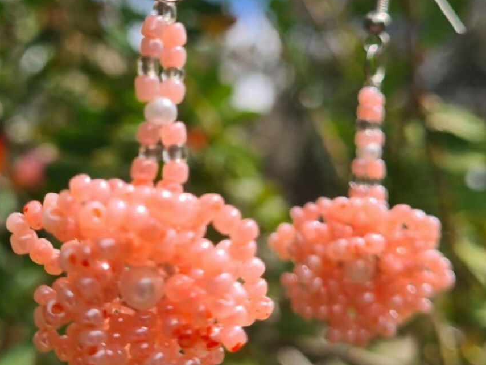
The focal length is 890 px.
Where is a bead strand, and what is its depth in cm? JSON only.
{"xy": [162, 85], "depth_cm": 9.6}
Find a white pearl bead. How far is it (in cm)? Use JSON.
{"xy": [141, 287], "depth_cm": 8.5}
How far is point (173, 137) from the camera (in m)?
0.095
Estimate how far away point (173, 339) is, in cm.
8.8
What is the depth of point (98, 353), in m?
0.086
